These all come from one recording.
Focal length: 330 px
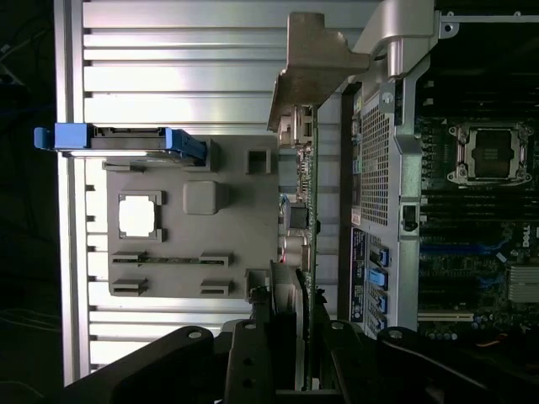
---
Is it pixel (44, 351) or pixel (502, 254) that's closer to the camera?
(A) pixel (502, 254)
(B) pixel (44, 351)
A
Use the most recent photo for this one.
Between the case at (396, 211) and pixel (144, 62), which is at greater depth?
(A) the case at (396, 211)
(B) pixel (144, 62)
B
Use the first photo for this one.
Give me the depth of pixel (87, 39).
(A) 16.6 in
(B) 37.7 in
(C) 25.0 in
A
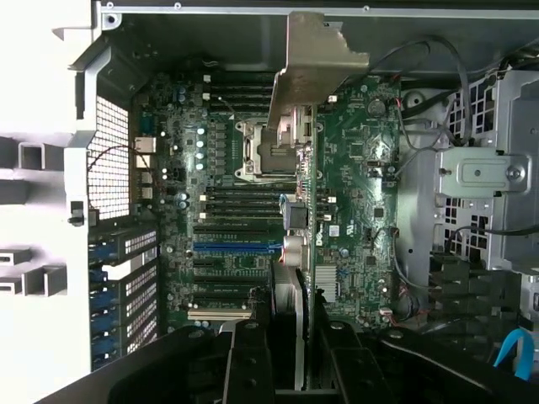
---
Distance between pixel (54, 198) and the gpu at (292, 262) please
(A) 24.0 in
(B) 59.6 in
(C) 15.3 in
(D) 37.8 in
C
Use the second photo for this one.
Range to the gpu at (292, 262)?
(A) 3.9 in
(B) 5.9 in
B
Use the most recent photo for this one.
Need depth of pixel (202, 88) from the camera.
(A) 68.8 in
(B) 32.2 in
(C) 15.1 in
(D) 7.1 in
C
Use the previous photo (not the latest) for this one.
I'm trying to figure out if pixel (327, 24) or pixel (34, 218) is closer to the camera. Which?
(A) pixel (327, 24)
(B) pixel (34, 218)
A
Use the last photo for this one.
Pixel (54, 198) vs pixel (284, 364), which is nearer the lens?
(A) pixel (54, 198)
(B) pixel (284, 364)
B
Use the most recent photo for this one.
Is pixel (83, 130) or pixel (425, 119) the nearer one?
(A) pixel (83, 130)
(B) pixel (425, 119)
A
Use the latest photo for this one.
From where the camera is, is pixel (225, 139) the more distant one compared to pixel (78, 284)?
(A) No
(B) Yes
B
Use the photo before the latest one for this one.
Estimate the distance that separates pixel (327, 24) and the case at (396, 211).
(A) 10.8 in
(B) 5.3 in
A
